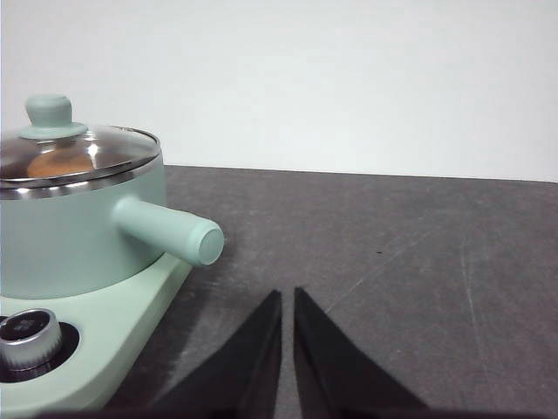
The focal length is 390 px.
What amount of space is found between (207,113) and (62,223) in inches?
18.84

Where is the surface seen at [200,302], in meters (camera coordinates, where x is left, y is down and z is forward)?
(0.080, 0.089, 0.372)

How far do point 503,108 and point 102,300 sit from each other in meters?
0.666

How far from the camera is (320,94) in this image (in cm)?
68.1

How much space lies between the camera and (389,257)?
455 millimetres

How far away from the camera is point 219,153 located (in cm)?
73.7

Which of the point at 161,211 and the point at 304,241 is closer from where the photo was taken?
the point at 161,211

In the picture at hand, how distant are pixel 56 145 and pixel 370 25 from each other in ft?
1.700

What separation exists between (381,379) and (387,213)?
0.508 metres

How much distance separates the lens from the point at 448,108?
0.671 m

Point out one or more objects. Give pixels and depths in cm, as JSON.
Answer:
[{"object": "potato", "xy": [60, 162], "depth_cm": 27.1}]

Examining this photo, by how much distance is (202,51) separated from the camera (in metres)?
0.669

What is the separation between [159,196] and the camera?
1.078 ft

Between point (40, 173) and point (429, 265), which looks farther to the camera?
point (429, 265)

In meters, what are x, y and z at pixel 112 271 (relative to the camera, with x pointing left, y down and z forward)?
(0.132, 0.048, 0.299)

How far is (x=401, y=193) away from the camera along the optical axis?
639 millimetres

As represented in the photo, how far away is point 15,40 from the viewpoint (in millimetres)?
687

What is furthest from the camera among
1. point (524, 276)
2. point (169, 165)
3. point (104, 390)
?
point (169, 165)
